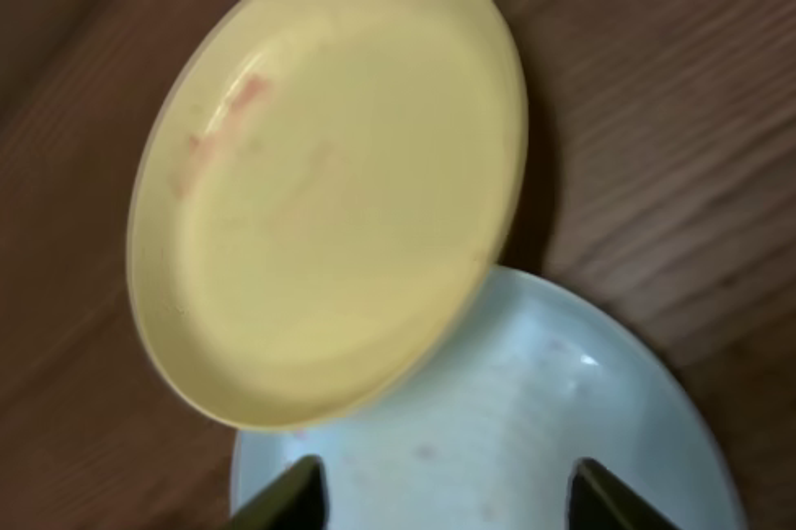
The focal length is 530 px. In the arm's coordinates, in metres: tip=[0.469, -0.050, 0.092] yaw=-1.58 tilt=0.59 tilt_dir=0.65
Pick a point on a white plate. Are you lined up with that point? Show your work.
White plate: at (542, 390)
Spot straight below the gripper: (547, 401)
Offset right in the image ≈ -0.002 m
Offset up in the image ≈ 0.003 m
Image right, in the arm's axes = (cos(yaw), sin(yaw)) = (cos(-1.58), sin(-1.58)) = (-0.009, -1.000)
Image up, in the arm's axes = (-sin(yaw), cos(yaw)) = (1.000, -0.009)
Move = offset right * image right + offset up * image up = -0.002 * (-0.009, -1.000) + 0.003 * (1.000, -0.009) = (0.003, 0.002) m
Goal = tip + move = (0.469, -0.050) + (0.003, 0.002) = (0.472, -0.048) m
Length of the move = sqrt(0.003^2 + 0.002^2) = 0.004 m
Lined up (within 0.02 m)? 0.004 < 0.02, so yes
